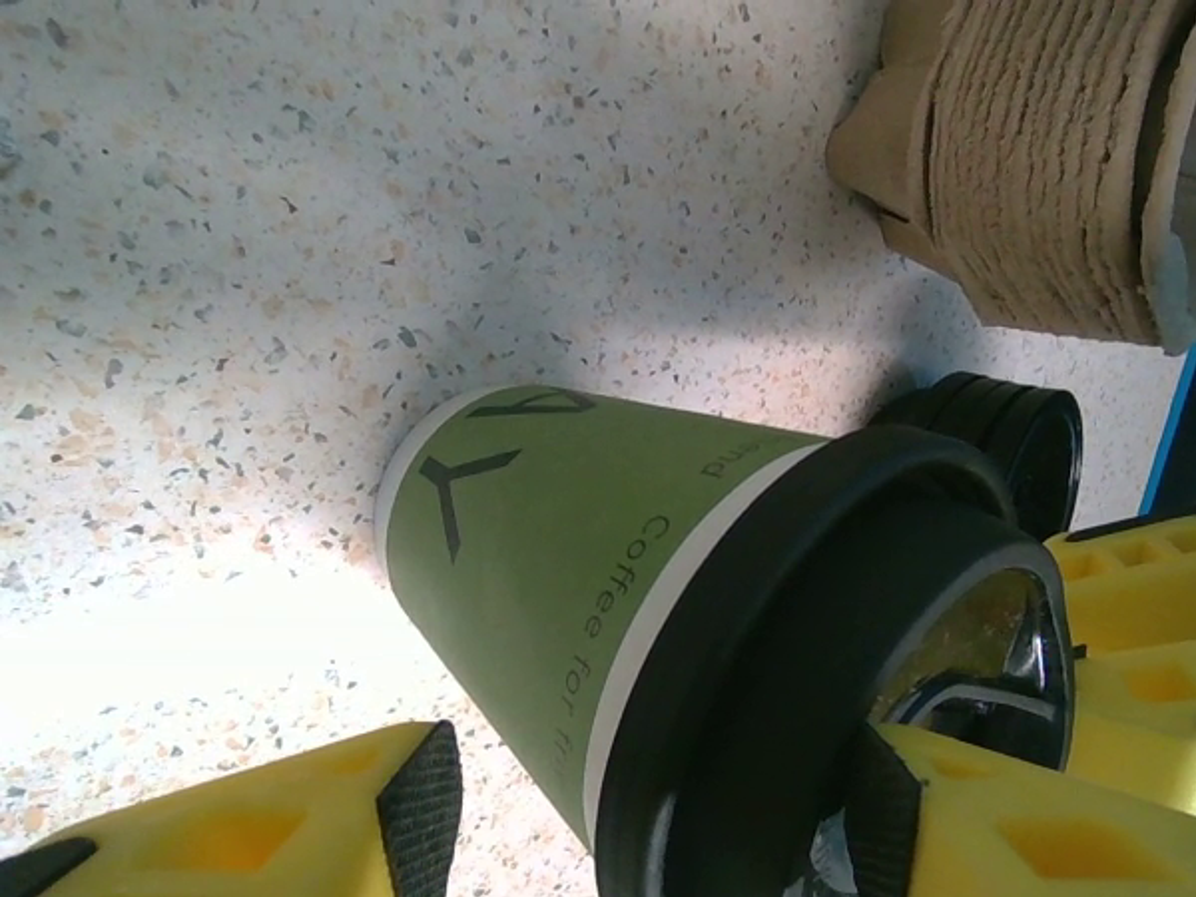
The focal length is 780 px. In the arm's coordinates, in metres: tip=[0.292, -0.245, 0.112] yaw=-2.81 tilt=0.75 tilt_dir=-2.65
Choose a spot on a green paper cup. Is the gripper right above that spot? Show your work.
Green paper cup: at (640, 579)
Where the gripper would land: (648, 762)
Offset right in the picture ≈ 0.009 m
Offset up in the picture ≈ 0.017 m
Picture right, in the arm's axes = (cos(yaw), sin(yaw)) = (cos(-2.81), sin(-2.81)) = (-0.946, -0.326)
Picture up, in the arm's axes = (-sin(yaw), cos(yaw)) = (0.326, -0.946)
Move = offset right × picture right + offset up × picture up = 0.009 × (-0.946, -0.326) + 0.017 × (0.326, -0.946) = (-0.003, -0.019) m
Goal = tip + move = (0.292, -0.245) + (-0.003, -0.019) = (0.289, -0.264) m
Distance to move = √((-0.003)² + (-0.019)²) = 0.019 m
Lined up (within 0.02 m)? 0.019 < 0.02, so yes
